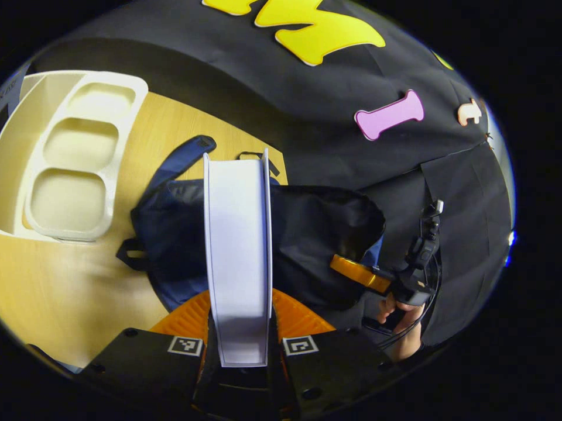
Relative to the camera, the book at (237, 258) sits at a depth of 0.100 m.
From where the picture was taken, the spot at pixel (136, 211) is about 0.235 m away.
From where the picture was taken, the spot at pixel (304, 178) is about 0.774 m away.
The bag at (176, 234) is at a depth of 0.276 m.
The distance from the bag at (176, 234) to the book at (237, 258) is 0.232 m.
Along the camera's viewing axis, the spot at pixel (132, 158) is 0.269 m out.
